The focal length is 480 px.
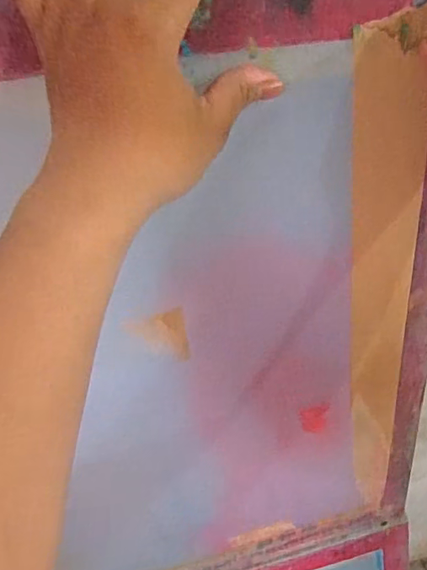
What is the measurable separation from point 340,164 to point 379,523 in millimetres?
557

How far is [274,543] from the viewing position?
0.601 meters

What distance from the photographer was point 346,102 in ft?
0.831

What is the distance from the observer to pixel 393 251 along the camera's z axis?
31.7 cm

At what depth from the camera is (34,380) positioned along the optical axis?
186 mm

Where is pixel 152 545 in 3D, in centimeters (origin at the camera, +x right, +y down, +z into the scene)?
(-6.1, 30.7, 56.2)

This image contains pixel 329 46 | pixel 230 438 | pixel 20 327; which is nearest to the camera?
pixel 20 327

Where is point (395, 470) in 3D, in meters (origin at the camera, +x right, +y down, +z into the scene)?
(0.228, 0.234, 0.533)

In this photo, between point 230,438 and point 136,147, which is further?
point 230,438

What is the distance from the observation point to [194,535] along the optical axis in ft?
1.824

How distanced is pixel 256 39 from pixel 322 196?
0.315 feet

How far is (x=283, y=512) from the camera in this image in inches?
22.21

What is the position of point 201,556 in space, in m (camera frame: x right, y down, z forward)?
(-0.006, 0.340, 0.582)

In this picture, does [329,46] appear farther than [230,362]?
No

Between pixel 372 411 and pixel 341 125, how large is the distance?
11.60 inches

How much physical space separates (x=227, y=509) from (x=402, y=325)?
311 mm

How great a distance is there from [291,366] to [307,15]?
0.249m

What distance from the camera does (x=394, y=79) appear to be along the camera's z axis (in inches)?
9.75

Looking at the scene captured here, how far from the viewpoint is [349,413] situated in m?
0.440

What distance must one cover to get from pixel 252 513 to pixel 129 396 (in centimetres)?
28.6

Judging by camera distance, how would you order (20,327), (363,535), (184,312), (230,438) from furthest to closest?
(363,535) > (230,438) > (184,312) > (20,327)

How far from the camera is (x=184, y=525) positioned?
53.9 cm

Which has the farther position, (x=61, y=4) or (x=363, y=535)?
(x=363, y=535)
